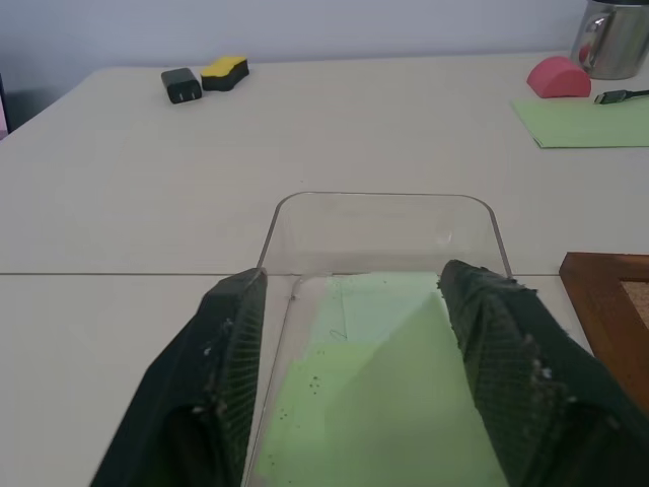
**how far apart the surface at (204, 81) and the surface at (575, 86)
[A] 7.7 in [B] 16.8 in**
B

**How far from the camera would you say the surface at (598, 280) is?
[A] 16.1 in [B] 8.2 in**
B

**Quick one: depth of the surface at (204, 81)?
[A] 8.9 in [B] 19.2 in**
B

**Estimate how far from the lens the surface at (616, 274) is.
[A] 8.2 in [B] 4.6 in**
A

